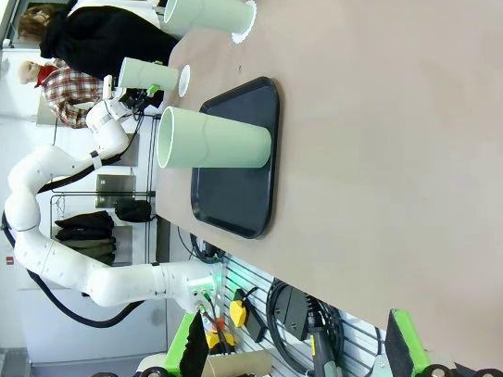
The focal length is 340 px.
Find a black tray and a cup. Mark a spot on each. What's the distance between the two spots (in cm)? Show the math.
Black tray: at (232, 199), depth ≈ 61.4 cm
Cup: at (194, 139), depth ≈ 42.1 cm
Gap in the image plane ≈ 6.7 cm
Depth gap = 61.4 - 42.1 = 19.3 cm
Distance = √(gap in the image plane² + depth gap²) = √(6.7² + 19.3²) = 20.4 cm
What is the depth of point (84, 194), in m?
3.607
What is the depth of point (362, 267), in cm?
36.4
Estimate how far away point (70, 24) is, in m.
1.346
